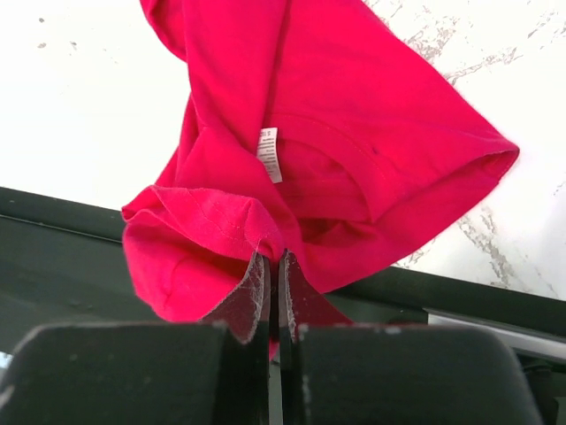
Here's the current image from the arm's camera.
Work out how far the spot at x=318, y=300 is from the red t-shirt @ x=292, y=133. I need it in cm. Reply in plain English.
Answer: Close to 17.7 centimetres.
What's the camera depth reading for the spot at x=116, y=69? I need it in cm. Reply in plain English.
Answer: Somewhere near 30.6 centimetres.
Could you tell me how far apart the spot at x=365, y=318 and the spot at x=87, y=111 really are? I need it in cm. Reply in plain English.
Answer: approx 29.6 centimetres
